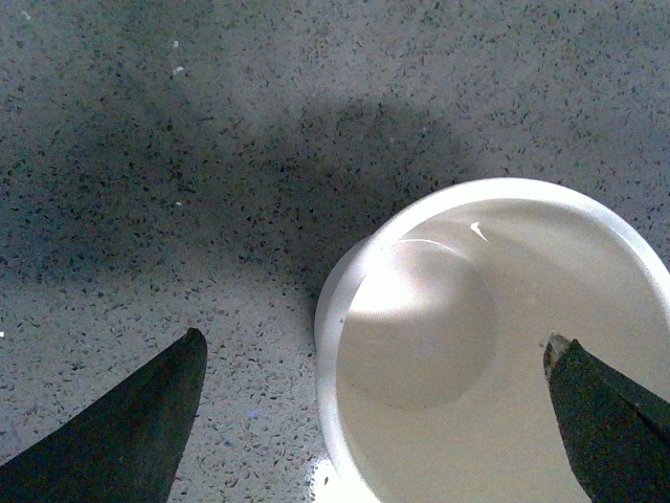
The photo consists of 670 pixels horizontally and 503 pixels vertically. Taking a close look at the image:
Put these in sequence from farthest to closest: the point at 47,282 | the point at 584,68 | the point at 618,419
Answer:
the point at 584,68, the point at 47,282, the point at 618,419

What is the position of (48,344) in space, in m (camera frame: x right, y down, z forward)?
(-0.113, 0.034, 0.164)

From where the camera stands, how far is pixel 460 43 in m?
0.186

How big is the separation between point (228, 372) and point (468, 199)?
121 millimetres

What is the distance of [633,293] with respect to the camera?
11.0 cm

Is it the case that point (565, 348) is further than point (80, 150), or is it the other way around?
point (80, 150)

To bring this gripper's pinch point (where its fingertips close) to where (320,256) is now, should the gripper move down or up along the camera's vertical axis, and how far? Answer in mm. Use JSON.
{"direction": "up", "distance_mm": 22}

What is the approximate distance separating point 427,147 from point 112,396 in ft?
0.500

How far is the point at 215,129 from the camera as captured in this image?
0.564 feet

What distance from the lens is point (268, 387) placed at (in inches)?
6.80

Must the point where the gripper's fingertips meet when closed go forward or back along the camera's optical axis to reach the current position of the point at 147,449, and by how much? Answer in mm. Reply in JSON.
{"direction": "back", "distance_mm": 25}

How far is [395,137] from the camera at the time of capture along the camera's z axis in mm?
180

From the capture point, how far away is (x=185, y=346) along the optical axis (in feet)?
0.302

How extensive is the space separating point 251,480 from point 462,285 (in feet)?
0.396

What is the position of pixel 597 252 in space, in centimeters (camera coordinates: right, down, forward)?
(7.1, -0.2, 11.2)

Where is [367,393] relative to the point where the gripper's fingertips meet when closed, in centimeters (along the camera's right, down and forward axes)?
(0.5, 3.6, 7.6)

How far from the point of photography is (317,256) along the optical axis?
0.579 feet

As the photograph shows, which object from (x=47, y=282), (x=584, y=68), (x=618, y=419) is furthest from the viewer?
(x=584, y=68)

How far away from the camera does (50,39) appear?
6.52 inches

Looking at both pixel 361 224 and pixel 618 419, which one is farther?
pixel 361 224

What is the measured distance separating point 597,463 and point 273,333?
119 mm

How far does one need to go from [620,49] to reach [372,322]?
174 millimetres

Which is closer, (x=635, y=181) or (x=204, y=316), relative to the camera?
(x=204, y=316)

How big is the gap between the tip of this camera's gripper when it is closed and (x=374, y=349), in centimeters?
7.9

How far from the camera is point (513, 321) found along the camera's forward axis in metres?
0.177

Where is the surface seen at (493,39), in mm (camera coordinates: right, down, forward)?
(72, -99, 188)

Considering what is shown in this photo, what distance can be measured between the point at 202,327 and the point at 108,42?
122mm
